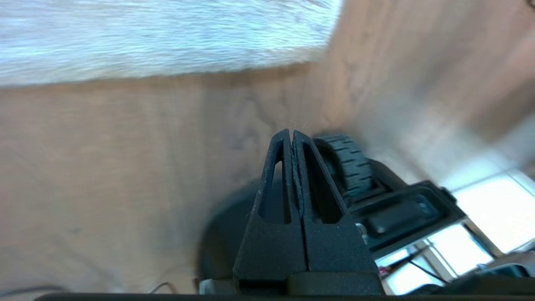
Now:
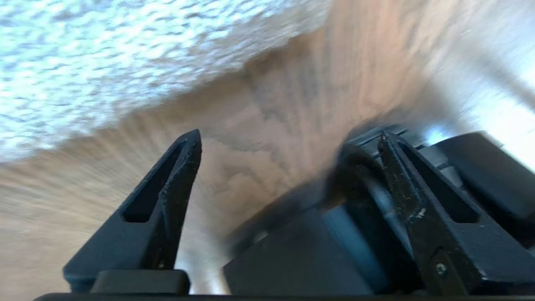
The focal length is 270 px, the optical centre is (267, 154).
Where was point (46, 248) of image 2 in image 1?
[138, 157]
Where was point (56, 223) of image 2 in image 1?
[159, 137]
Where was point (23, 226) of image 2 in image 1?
[149, 130]
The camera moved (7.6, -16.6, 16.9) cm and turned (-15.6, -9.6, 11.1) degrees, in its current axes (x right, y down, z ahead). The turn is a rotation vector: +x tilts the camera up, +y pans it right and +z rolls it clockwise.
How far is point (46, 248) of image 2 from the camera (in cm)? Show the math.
Same point in image 1: (138, 157)
Lens distortion: small
Corrected for the turn = (138, 157) rotated by (15.6, 9.6, -11.1) degrees = (184, 104)
Parallax in y = 104 - 248 = -144 px
Pixels from centre = 104 - 154 = -50 px
Depth = (focal length * move down - pixels from centre * move ahead) / parallax = (270 * (-16.6) - (-50) * 16.9) / (-144) = (-4482 - (-845)) / (-144) = -3637 / (-144) = 25.3 cm
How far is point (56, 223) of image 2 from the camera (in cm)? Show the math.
Same point in image 1: (159, 137)
Lens distortion: small
Corrected for the turn = (159, 137) rotated by (15.6, 9.6, -11.1) degrees = (197, 81)
Parallax in y = 81 - 223 = -142 px
Pixels from centre = 81 - 154 = -73 px
Depth = (focal length * move down - pixels from centre * move ahead) / parallax = (270 * (-16.6) - (-73) * 16.9) / (-142) = (-4482 - (-1233.7)) / (-142) = -3248.3 / (-142) = 22.9 cm
